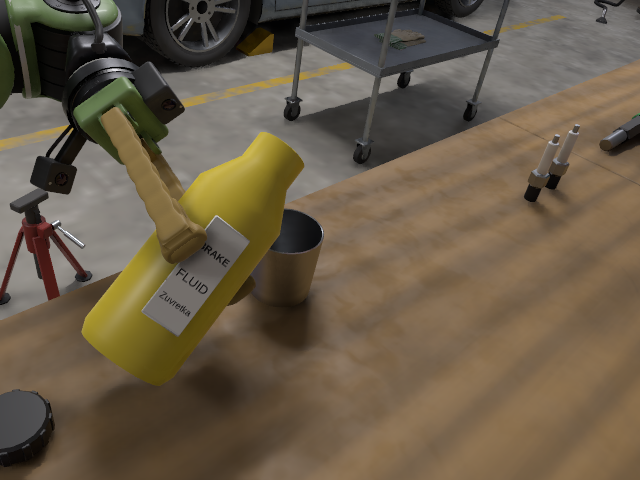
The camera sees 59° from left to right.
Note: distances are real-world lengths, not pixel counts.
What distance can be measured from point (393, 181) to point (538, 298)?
0.212 meters

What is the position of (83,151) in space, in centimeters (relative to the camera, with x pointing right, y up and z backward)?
(-94.1, 35.2, -227.3)

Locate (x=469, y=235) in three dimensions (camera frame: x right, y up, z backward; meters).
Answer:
(0.154, 0.005, -0.590)

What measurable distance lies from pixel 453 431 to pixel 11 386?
0.299 meters

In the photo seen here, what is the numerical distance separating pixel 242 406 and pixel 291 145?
2.234m

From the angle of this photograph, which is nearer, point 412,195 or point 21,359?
point 21,359

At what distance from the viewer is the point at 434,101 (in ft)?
10.472

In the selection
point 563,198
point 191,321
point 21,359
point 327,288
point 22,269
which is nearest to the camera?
point 191,321

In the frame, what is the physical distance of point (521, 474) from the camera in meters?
0.378

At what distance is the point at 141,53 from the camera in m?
3.135

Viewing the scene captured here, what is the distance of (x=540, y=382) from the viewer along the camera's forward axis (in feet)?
1.458

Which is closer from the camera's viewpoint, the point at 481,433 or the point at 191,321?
the point at 191,321

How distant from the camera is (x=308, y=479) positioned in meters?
0.354

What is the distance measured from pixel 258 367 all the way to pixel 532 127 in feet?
1.986

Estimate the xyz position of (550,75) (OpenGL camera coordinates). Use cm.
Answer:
(154.7, 110.4, -383.3)

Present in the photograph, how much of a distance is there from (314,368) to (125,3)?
2.603 meters

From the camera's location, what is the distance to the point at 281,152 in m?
0.371

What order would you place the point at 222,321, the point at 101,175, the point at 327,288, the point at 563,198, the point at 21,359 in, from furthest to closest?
the point at 101,175
the point at 563,198
the point at 327,288
the point at 222,321
the point at 21,359

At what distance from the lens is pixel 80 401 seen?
14.72 inches

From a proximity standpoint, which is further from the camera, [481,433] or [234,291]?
[481,433]

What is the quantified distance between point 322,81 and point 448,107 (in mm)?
713

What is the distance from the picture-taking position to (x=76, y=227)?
1900mm

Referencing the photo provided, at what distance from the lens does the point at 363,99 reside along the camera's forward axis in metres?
3.073
